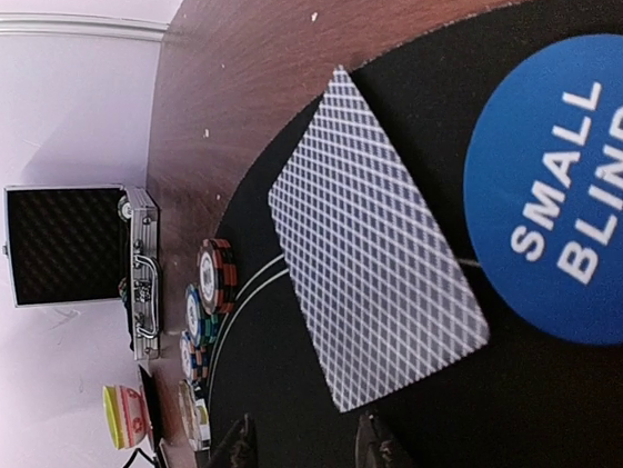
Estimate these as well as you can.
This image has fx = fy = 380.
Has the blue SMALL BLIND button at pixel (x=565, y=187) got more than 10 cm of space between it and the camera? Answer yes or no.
no
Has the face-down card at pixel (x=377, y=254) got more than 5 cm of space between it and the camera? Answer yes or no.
yes
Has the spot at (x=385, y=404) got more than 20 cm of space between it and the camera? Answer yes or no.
no
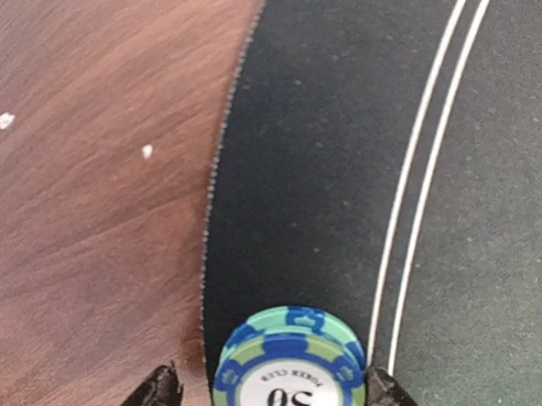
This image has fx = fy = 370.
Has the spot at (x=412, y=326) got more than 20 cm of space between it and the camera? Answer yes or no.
no
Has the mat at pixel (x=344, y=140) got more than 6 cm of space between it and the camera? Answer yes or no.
yes
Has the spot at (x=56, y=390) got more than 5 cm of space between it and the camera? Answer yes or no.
yes
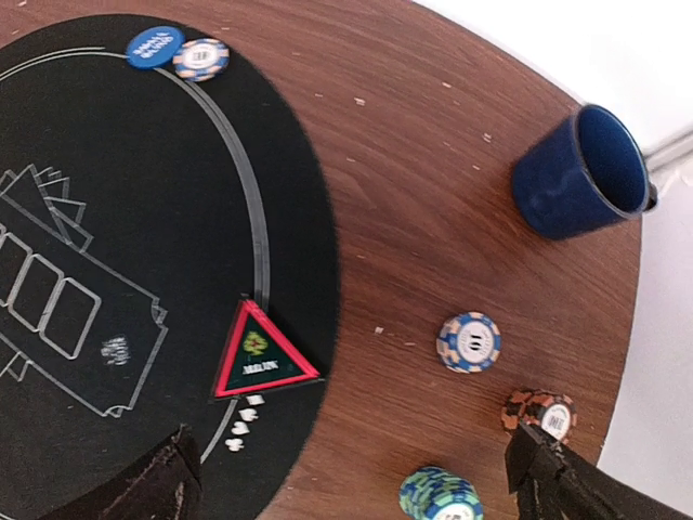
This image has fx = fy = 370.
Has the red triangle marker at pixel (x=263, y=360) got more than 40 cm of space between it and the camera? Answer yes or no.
no
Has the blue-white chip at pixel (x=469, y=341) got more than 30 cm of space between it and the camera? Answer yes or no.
no
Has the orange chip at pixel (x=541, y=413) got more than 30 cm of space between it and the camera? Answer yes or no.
no
